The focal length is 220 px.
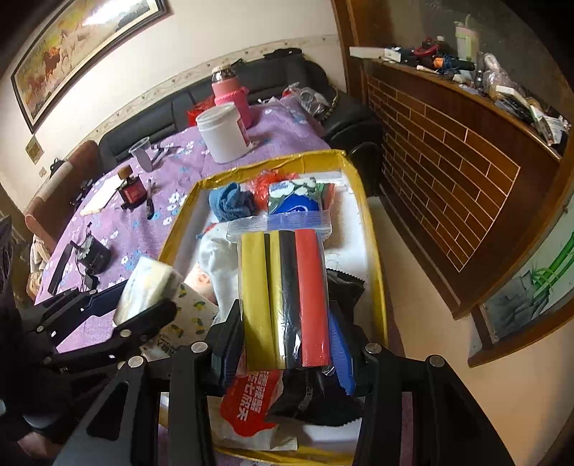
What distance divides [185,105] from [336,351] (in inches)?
65.40

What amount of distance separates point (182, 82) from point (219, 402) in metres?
1.907

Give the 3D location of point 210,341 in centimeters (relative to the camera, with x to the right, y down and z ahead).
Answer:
(-3.2, 4.0, 8.5)

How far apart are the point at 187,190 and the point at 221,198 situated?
0.171 metres

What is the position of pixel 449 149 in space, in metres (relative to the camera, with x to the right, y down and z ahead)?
(0.556, -0.328, 0.528)

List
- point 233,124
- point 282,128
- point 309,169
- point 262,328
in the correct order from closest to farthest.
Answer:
point 262,328 → point 309,169 → point 233,124 → point 282,128

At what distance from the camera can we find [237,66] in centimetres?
114.8

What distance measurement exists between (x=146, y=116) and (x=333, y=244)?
1.767 meters

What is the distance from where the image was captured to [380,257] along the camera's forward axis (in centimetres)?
16.0

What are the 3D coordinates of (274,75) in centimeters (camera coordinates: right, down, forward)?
(-5.9, -117.3, 116.0)

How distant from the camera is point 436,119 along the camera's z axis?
52.0 cm

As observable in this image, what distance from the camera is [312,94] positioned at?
1.019 meters

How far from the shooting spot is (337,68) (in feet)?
3.965

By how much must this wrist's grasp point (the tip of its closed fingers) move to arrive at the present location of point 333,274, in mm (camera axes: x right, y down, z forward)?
(40, -14, 52)

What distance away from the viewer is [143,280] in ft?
0.476

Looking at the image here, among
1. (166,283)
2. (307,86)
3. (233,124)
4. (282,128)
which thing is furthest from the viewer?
(307,86)

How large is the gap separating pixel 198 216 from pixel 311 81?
136.2cm

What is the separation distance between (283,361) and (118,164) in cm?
196.4

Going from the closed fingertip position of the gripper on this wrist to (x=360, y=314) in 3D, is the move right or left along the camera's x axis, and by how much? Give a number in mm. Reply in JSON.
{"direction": "right", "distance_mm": 65}

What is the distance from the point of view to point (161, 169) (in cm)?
48.9

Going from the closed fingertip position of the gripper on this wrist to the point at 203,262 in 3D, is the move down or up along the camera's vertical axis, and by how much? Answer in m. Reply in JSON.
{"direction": "up", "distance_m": 0.023}

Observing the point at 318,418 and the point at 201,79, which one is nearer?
the point at 318,418

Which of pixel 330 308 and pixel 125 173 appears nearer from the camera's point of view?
pixel 330 308

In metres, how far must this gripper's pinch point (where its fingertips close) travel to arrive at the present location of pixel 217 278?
0.070

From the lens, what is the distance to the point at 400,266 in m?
1.003

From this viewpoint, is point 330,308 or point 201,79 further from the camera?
point 201,79

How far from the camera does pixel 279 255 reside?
0.388ft
